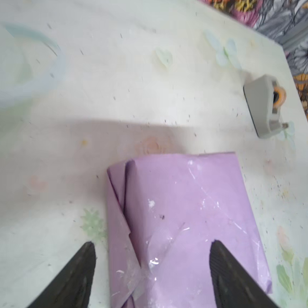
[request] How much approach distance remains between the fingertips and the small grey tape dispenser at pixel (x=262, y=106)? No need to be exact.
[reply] Something like 31cm.
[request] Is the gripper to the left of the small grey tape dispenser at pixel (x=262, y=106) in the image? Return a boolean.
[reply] true
